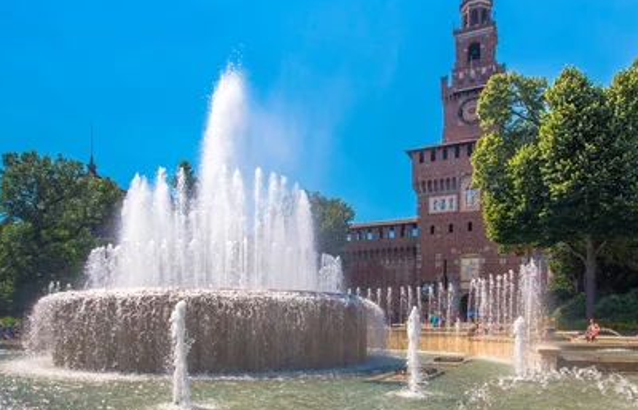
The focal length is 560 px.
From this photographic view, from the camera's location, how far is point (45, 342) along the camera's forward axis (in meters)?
11.1

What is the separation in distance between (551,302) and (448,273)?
12697 millimetres

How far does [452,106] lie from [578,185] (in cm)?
2775

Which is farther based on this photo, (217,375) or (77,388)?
(217,375)

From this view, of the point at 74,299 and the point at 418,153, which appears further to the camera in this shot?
the point at 418,153

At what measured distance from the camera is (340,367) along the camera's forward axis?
34.8 feet

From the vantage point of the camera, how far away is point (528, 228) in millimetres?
22851

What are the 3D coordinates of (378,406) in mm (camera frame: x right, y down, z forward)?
(716, 2413, 6546)

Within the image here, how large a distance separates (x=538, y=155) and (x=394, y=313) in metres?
24.6

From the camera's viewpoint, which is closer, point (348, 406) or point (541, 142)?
point (348, 406)

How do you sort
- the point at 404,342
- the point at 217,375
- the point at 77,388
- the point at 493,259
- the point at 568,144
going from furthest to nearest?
1. the point at 493,259
2. the point at 568,144
3. the point at 404,342
4. the point at 217,375
5. the point at 77,388

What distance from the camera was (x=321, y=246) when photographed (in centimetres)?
4547

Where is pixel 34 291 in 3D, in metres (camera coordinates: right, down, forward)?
(-15.05, 4.58, 29.05)

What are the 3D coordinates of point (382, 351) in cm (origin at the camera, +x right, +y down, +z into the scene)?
(175, 410, 1530)

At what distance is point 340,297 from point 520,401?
4.46m

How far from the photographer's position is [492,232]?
79.0ft

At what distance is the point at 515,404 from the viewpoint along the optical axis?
6873 millimetres

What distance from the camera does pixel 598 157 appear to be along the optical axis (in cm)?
2089

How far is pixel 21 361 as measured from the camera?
12.2 meters

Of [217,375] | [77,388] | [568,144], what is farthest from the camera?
[568,144]

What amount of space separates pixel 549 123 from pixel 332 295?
15154 mm

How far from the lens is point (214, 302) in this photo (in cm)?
954

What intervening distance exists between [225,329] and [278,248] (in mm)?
10614
